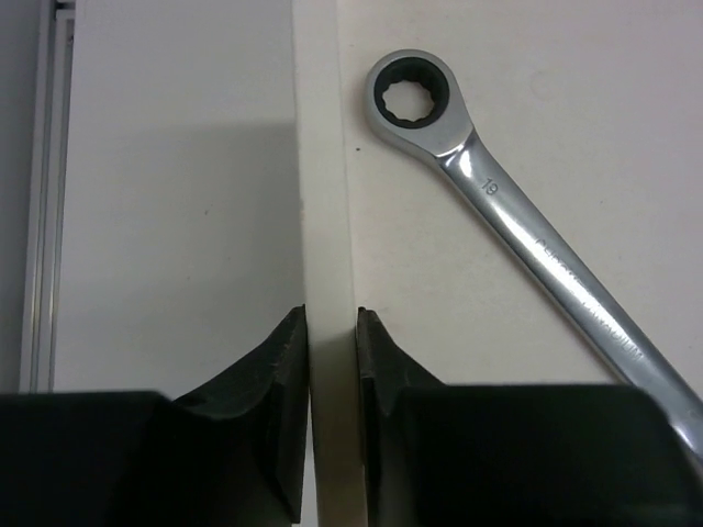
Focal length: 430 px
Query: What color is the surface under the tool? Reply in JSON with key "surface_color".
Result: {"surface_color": "white"}
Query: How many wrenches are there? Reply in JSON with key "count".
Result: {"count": 1}
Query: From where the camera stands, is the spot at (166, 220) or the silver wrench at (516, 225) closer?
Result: The silver wrench.
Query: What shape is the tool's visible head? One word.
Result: Round
